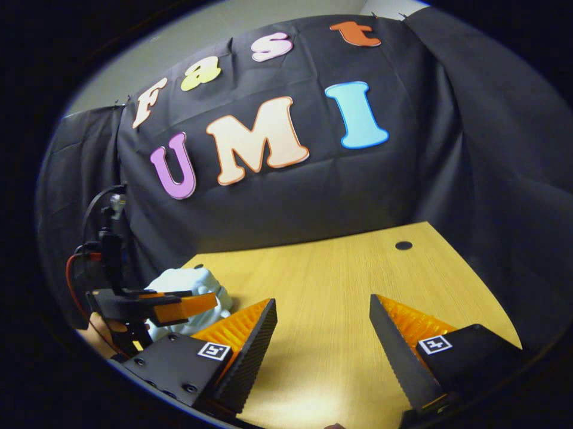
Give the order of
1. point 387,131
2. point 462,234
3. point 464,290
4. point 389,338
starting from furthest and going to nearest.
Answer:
point 462,234 > point 387,131 > point 464,290 > point 389,338

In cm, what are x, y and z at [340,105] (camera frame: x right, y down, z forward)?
(17.4, -45.1, 56.6)

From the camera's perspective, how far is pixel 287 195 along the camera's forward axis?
0.711 meters

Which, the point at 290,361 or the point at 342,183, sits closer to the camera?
the point at 290,361

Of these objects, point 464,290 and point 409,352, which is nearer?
point 409,352

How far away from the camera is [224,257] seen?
2.792 feet

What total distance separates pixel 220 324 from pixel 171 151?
2.955 ft

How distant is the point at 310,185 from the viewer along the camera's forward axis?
0.678 metres

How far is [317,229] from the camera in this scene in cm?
74.7

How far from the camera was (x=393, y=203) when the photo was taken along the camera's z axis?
2.100 ft

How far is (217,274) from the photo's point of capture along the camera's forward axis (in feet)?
2.331

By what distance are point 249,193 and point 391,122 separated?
2.031 feet

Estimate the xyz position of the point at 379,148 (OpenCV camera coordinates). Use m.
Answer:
(0.316, -0.269, 0.577)

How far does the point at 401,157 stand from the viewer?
569 millimetres

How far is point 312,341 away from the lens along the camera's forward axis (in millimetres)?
315

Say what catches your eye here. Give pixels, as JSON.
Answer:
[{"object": "case", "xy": [185, 279]}]

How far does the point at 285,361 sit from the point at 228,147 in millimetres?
783

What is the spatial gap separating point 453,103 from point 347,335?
1.013 metres
